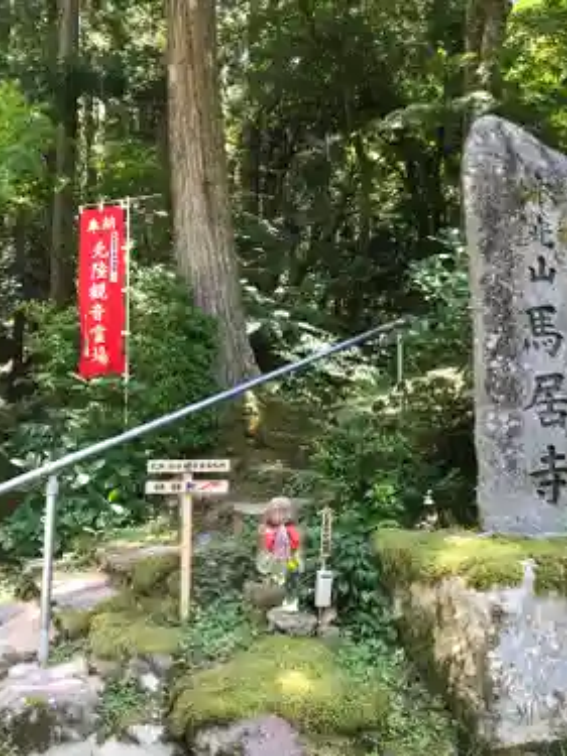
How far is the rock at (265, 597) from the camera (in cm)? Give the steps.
Endpoints: (243, 594), (284, 594)
True size: about 24.4 cm
Size in the image = 284 - 243 = 41 px
Focal length: about 870 px
Depth = focal length * true size / size in the image = 870 * 24.4 / 41 = 517.8 cm
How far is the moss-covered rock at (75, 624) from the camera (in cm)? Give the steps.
Endpoints: (54, 618), (91, 617)
True size: about 22.6 cm
Size in the image = sqrt((91 - 54)^2 + (618 - 617)^2) = 37 px
Depth = focal length * true size / size in the image = 870 * 22.6 / 37 = 531.4 cm
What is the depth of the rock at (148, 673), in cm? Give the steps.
Endpoints: (127, 665), (174, 665)
True size: about 24.4 cm
Size in the image = 174 - 127 = 47 px
Depth = focal length * true size / size in the image = 870 * 24.4 / 47 = 451.7 cm
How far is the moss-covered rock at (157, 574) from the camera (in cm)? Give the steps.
Endpoints: (130, 583), (178, 565)
True size: about 34.1 cm
Size in the image = sqrt((178 - 130)^2 + (583 - 565)^2) = 51 px
Depth = focal length * true size / size in the image = 870 * 34.1 / 51 = 581.7 cm
